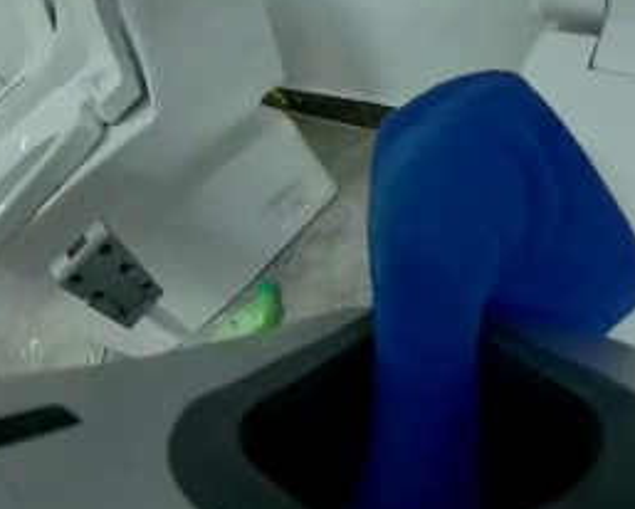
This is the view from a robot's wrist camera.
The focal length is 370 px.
From where this photo was taken, how far away is the spot at pixel (95, 184)?
A. 510 millimeters
B. 119 millimeters
C. 1058 millimeters
D. 246 millimeters
=> A
For this image, determine the depth of the spot at pixel (277, 105).
A. 1117 millimeters
B. 2275 millimeters
=> A
So which is further, the spot at pixel (626, 332) or the spot at pixel (492, 50)?
A. the spot at pixel (626, 332)
B. the spot at pixel (492, 50)
=> B
What's the camera's distance to the spot at pixel (394, 270)?
A. 163 millimeters
B. 95 millimeters
C. 56 millimeters
=> B
How far would I have to move to get from the spot at pixel (139, 310) to the spot at pixel (492, 50) in a straight line?
A. 590 millimeters
B. 836 millimeters
=> A
If I'm looking through this camera, how far away is the spot at pixel (433, 30)?
A. 928 millimeters
B. 512 millimeters
C. 282 millimeters
=> B
